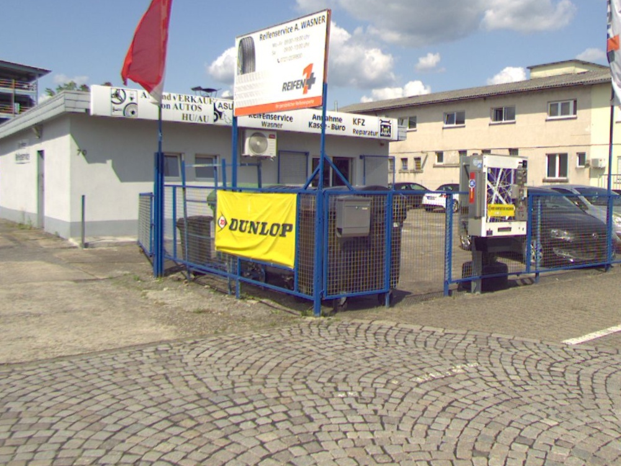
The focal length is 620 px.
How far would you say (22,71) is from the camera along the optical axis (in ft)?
247

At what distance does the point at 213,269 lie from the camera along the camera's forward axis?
865cm

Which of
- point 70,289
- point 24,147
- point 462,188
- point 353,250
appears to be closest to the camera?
point 353,250

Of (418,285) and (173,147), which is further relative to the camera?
(173,147)

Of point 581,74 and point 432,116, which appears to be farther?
point 432,116

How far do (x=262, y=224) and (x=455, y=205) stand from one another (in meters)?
2.48

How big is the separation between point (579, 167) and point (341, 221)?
102 ft

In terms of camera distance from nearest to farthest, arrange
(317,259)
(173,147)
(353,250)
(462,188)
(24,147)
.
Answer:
(317,259)
(353,250)
(462,188)
(173,147)
(24,147)

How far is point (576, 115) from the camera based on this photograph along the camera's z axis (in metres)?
33.8

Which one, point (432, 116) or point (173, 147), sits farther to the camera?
point (432, 116)

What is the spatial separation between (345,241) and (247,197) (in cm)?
157

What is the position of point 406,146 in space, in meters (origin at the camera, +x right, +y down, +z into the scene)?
(7.18, -6.20, 45.45)

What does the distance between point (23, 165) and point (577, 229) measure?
14771 mm

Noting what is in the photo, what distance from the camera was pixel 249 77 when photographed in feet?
25.4

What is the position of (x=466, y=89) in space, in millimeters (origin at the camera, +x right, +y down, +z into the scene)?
(11770, -10387, 44893)

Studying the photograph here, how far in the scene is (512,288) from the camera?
325 inches

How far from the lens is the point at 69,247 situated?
1352cm

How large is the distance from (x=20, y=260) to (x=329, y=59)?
7.83m

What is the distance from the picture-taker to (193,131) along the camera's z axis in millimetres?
15632

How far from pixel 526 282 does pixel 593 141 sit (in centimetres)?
2763

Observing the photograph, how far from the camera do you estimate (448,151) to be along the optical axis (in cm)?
4193

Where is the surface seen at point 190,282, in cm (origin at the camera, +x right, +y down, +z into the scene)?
(-178, 70, 948)

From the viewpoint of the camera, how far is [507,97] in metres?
37.7
